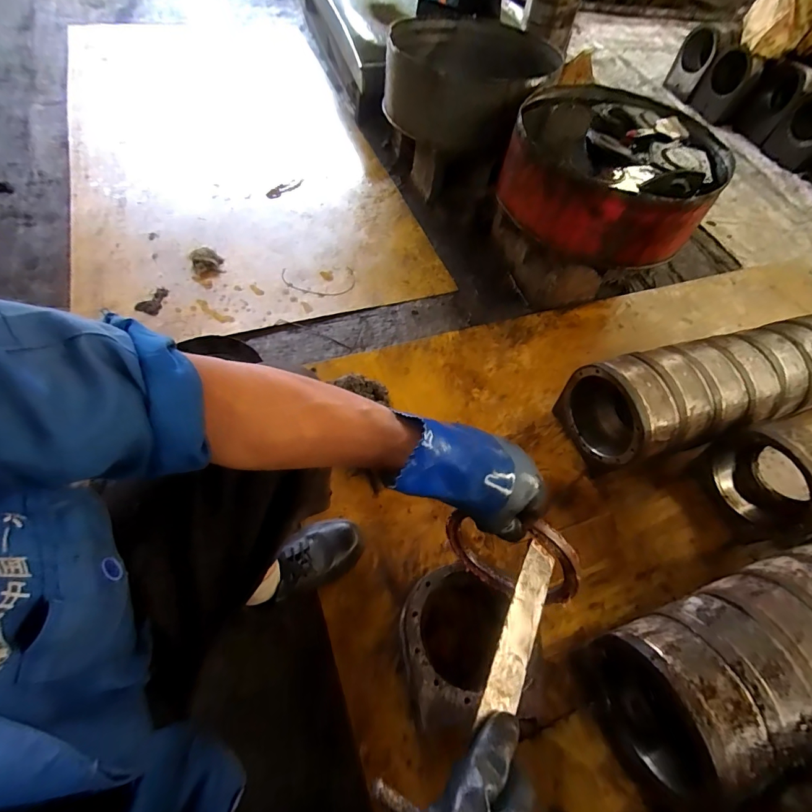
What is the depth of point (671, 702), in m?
0.602
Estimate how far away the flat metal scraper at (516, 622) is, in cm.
36.4
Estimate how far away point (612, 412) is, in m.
0.874
